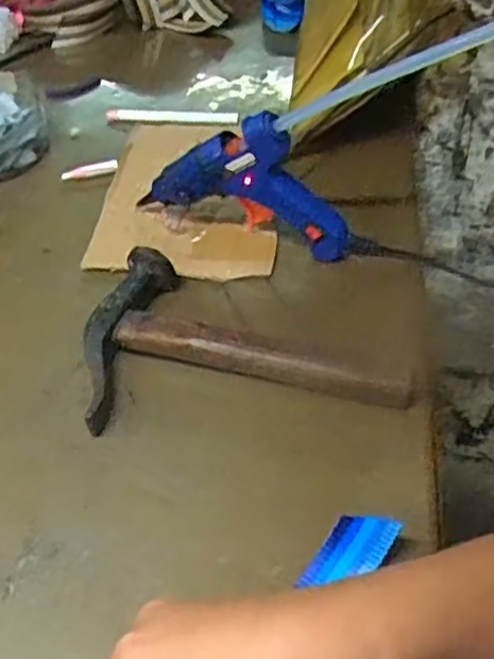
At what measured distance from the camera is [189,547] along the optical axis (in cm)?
34.0

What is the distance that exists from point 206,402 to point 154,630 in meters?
0.161

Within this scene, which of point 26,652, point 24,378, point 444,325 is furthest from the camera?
point 444,325

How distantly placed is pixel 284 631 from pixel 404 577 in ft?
0.177

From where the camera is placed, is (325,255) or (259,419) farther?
(325,255)

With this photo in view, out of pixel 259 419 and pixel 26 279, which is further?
pixel 26 279

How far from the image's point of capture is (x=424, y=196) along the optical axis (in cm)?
60.9

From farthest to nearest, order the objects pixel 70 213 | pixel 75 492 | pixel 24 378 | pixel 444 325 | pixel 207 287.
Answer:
pixel 444 325
pixel 70 213
pixel 207 287
pixel 24 378
pixel 75 492

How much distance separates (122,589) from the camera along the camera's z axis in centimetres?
32.7

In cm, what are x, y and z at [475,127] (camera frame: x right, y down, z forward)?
(17.2, -15.4, 53.7)

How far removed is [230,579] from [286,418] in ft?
0.311

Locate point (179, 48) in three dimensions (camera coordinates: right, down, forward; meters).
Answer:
(-0.069, -0.282, 0.686)

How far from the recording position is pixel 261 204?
0.445 metres

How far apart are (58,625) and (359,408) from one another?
7.39 inches

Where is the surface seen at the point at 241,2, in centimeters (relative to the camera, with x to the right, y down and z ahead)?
(-0.6, -32.5, 68.2)

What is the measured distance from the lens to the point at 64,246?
484 mm

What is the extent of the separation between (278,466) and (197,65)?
46.1 centimetres

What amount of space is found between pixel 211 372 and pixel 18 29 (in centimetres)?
46.9

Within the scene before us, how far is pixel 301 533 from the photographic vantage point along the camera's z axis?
34.2 cm

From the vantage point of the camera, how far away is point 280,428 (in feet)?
1.262

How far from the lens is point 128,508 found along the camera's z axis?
35.4 cm

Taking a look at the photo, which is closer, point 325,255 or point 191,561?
point 191,561

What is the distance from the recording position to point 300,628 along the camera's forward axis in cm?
24.8
